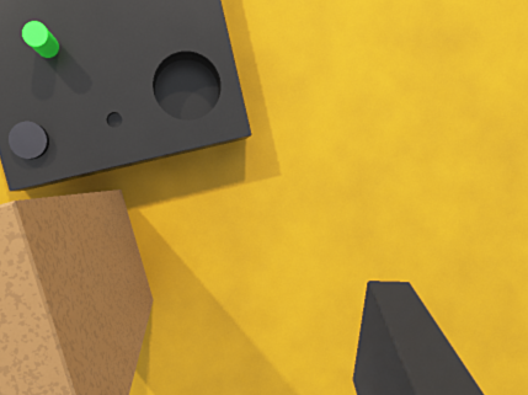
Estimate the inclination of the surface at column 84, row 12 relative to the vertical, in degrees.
90

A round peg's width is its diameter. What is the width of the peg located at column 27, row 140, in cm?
2.2

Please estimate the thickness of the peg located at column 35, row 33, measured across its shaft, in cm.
1.3

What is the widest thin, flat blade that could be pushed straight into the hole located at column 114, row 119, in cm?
0.9

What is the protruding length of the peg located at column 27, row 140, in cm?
0.7

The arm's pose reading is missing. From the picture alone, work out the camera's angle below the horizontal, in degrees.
81

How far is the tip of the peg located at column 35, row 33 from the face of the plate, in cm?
2.7

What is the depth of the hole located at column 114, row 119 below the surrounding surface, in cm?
0.6

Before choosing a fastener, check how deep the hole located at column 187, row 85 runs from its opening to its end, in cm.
2.3

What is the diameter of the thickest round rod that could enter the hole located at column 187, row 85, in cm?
4.2

